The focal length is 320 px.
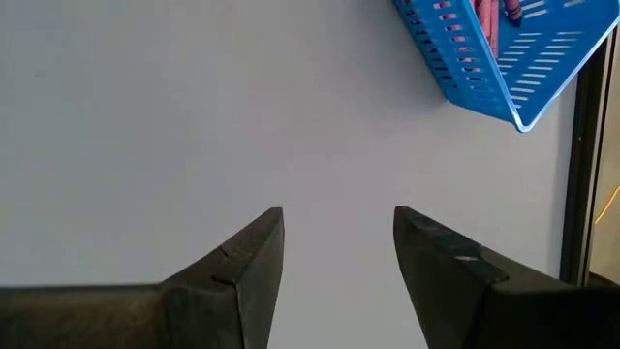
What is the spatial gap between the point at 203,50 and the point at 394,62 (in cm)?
11.9

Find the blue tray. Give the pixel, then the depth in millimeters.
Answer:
[489, 53], 158 millimeters

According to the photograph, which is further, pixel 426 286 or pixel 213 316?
pixel 426 286

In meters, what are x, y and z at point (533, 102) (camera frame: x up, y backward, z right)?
(0.044, -0.193, 0.139)

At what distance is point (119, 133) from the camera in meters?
0.148

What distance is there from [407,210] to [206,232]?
11.6 centimetres

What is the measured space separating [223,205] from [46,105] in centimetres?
9.0

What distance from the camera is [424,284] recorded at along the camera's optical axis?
0.084 m

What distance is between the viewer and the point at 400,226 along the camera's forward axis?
100 mm

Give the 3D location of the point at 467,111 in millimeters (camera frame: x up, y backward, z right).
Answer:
(48, -240, 121)

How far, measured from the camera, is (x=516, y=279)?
6.2 centimetres

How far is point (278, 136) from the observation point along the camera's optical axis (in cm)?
18.1

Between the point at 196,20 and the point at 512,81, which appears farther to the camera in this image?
the point at 512,81

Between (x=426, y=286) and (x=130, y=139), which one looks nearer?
(x=426, y=286)

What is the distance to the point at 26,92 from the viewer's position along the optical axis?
0.431ft

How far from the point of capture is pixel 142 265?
0.537 ft

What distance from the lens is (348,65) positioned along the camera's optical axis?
19.1cm

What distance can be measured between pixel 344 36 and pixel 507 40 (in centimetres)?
14.0
